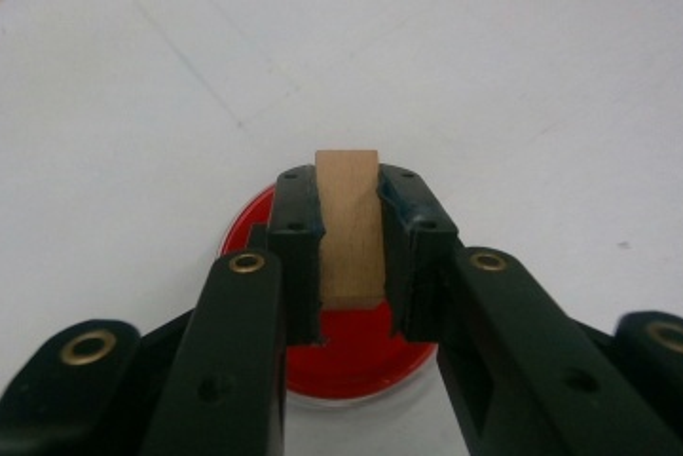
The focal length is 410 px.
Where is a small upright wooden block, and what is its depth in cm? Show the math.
Pixel: (348, 228)
Endpoints: (347, 151), (354, 309)
Span in the image = √((354 − 347)² + (309 − 151)²) = 158 px
Real span ≈ 4.2 cm
Depth = focal length × real span ÷ span in the image = 410 × 4.2 ÷ 158 = 10.9 cm
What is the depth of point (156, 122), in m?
0.179
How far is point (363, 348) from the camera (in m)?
0.123
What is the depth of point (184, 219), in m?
0.159
